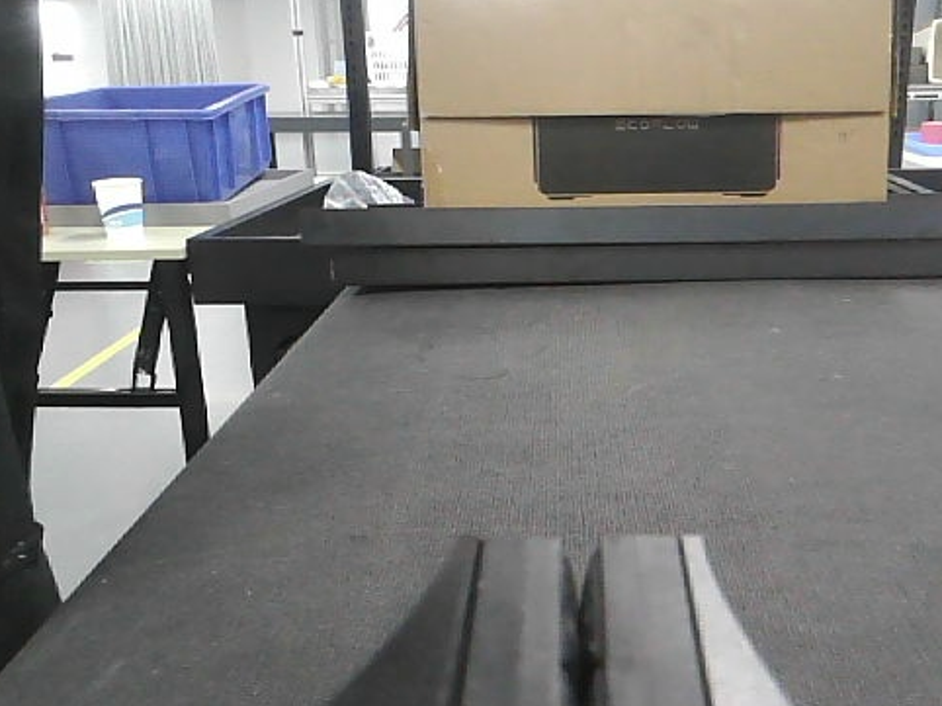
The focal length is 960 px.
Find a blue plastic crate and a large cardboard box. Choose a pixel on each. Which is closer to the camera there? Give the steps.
Blue plastic crate: pixel (196, 141), depth ≈ 152.9 cm
Large cardboard box: pixel (669, 88), depth ≈ 94.9 cm
Depths: 94.9 < 152.9
Closer: large cardboard box
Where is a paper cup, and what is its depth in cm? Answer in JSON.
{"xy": [118, 196], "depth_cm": 145.0}
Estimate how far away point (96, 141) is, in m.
1.499
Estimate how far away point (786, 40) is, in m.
0.945
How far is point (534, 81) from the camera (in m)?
0.947
